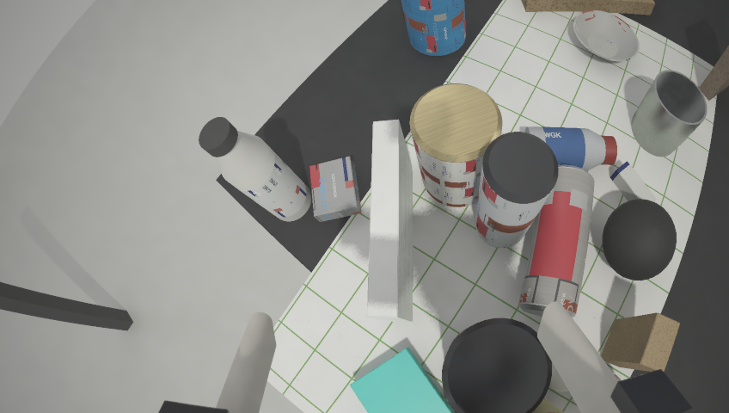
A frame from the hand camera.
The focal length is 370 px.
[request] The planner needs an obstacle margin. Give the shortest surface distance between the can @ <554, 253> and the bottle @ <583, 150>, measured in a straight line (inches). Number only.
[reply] 0.2
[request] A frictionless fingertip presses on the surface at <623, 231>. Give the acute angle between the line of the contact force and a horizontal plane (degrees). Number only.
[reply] 40
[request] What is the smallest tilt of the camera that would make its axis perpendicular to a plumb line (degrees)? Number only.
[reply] 66
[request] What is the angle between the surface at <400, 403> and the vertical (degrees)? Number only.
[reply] 90
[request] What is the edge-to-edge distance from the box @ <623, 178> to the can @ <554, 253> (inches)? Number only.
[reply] 1.5
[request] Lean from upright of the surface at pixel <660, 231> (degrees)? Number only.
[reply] 83
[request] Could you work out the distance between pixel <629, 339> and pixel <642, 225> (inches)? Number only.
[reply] 3.7
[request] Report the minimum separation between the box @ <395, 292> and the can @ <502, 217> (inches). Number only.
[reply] 2.4
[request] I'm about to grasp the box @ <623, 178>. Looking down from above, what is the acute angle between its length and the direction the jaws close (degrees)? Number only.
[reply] 62
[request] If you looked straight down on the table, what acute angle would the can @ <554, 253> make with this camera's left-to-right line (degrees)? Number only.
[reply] 72
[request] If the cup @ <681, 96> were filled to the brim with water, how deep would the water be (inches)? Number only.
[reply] 2.8
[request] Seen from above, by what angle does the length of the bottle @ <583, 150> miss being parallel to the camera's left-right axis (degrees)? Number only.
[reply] 5
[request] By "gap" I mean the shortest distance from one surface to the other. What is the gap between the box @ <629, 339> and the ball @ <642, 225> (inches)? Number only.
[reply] 1.3
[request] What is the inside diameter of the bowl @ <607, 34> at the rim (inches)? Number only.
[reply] 3.4
